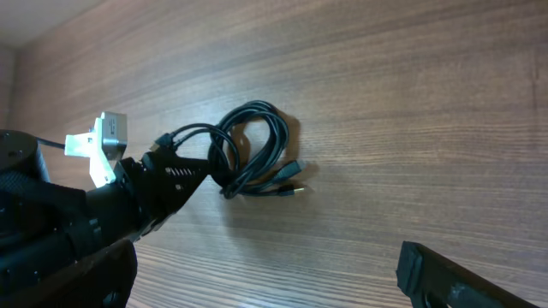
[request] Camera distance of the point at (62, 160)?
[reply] 61.1 cm.
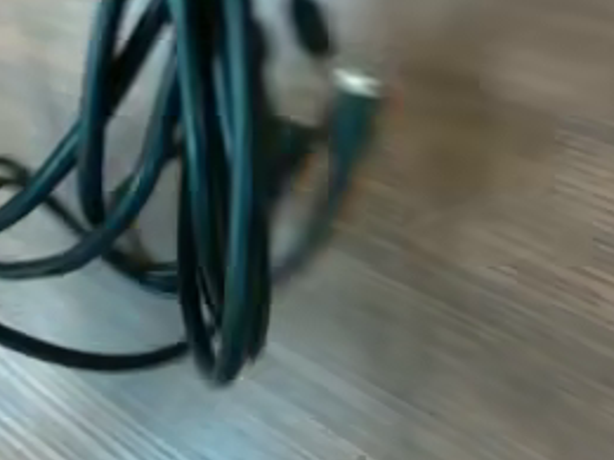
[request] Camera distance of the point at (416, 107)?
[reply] 28.2 cm.
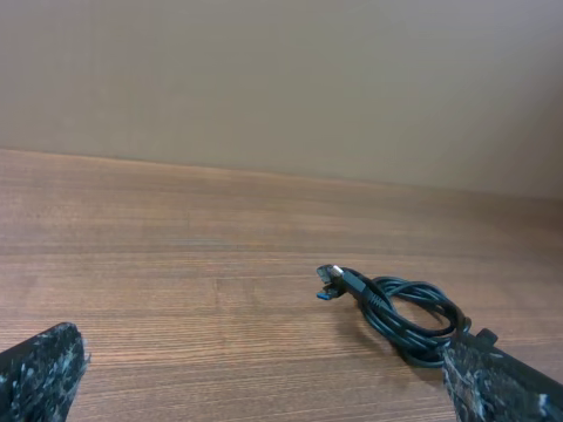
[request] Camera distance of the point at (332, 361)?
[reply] 32.6 cm.
